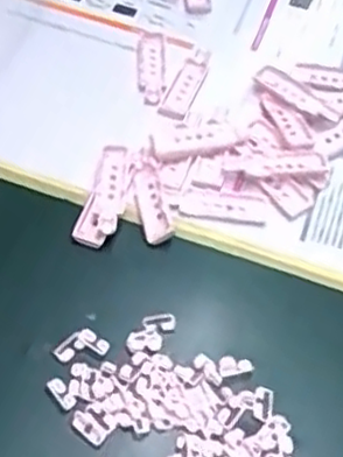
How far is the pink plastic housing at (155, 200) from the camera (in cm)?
40.5
